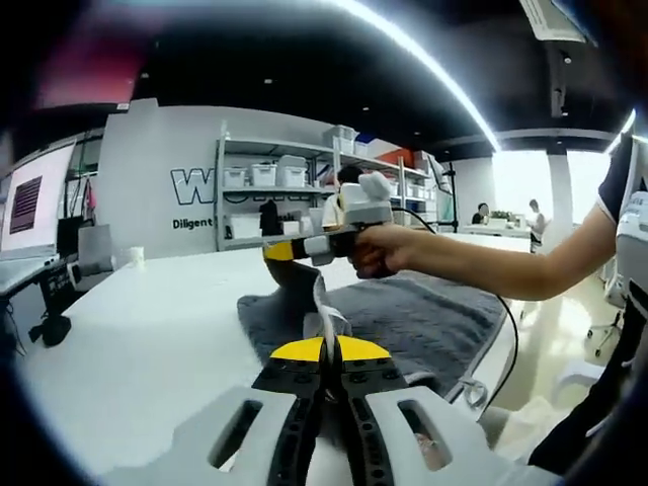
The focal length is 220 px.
### For this photo, is point (163,229) or point (483,190) closer to the camera?
point (163,229)

### What distance is point (380,85) from the camera at?
2.40 m

### Work out how far point (483,190) is from point (185,171).
6.10 m

### What's the distance from my viewpoint to point (254,214)?
2.48 m

### What distance is point (201,105) from the camera at?
2.16 m

